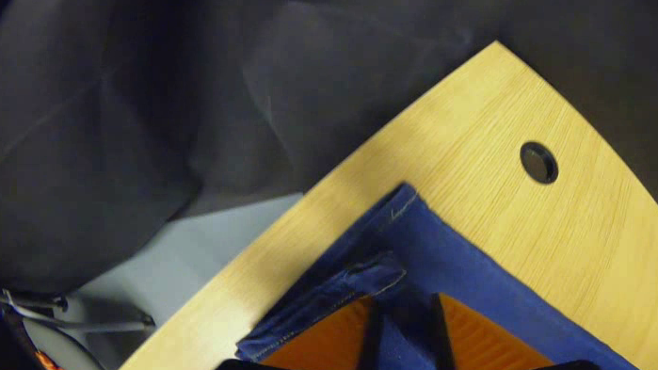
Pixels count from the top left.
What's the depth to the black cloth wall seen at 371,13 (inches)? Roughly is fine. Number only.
14

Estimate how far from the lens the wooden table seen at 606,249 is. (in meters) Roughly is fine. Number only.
0.25

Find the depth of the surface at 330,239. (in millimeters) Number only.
229

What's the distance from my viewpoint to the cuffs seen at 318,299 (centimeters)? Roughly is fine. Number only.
20

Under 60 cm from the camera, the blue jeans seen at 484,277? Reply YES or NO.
YES

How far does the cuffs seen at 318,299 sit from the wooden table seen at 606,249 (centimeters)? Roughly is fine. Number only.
35

